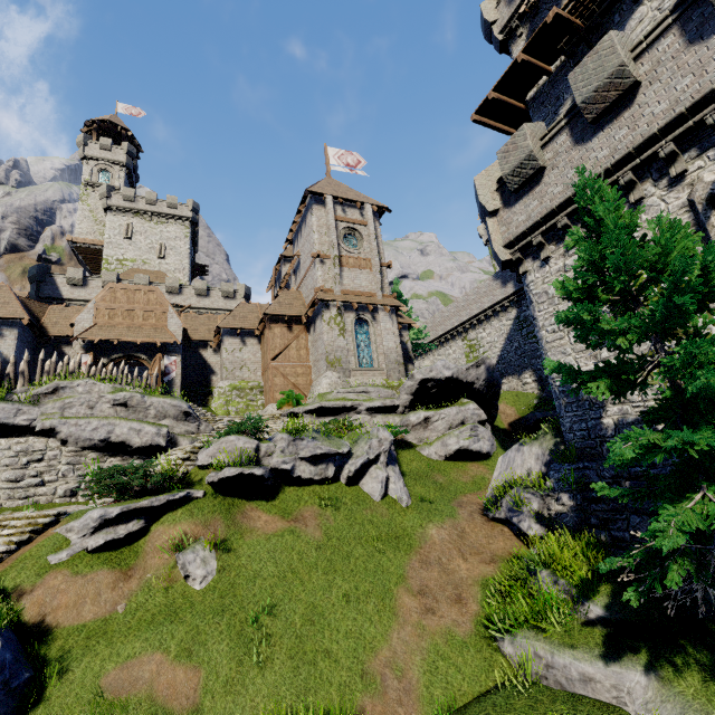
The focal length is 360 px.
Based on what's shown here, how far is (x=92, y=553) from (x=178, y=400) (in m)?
9.27

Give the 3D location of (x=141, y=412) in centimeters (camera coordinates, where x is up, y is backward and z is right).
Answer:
(-266, -1717, -1038)

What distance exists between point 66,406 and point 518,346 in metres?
29.9

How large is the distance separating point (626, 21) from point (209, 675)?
2702cm

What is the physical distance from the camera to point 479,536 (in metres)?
12.4

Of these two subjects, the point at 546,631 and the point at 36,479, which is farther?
the point at 36,479

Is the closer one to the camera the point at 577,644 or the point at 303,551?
the point at 577,644

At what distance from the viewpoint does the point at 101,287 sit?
38.4 metres

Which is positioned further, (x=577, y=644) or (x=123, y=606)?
(x=123, y=606)

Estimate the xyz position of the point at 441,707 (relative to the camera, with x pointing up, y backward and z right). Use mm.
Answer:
(-7378, -7531, 1777)

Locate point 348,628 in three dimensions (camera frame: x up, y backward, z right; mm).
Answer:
(-6743, -8898, -236)

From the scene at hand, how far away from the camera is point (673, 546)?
453 centimetres

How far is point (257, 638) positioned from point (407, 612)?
3812 mm

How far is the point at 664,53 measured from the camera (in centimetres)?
923

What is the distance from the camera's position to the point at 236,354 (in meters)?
27.5

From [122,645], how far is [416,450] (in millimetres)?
13778

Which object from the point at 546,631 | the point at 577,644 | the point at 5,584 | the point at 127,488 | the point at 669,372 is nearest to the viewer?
the point at 669,372

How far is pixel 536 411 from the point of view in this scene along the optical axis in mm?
23859

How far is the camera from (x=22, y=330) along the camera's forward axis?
75.5ft

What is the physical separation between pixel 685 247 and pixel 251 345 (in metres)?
26.0

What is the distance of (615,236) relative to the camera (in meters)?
6.53

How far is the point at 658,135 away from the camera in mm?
9352

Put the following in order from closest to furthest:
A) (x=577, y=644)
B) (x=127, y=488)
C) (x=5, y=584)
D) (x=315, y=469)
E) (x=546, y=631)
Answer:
1. (x=577, y=644)
2. (x=546, y=631)
3. (x=5, y=584)
4. (x=127, y=488)
5. (x=315, y=469)
